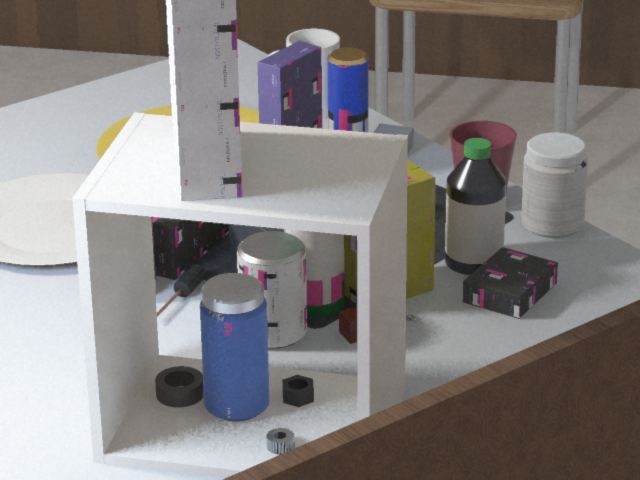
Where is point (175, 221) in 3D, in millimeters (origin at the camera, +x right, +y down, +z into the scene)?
(-166, -21, 2288)

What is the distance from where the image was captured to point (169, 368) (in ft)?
6.83

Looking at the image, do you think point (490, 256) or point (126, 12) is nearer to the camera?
point (490, 256)

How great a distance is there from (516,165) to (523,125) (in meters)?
0.21

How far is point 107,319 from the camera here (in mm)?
1948

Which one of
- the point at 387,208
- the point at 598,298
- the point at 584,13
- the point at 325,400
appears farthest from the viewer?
the point at 584,13

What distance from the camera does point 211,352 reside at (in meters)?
1.99

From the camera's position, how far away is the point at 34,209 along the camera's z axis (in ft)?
8.07

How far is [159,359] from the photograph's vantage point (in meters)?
2.13

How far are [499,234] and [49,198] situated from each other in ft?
1.89

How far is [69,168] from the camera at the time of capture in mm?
2572

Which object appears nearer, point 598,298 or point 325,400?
point 325,400

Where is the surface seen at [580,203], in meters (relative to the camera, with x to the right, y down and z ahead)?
(0.311, -0.044, 2.376)

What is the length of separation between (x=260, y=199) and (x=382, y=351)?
0.20 meters

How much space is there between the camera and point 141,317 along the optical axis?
6.771 ft

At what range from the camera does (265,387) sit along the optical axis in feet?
6.64

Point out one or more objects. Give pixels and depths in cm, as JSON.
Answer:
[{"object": "can", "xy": [348, 90], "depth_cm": 254.4}, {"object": "gear", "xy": [280, 440], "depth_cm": 197.1}]

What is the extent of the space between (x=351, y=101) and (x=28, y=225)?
1.460ft
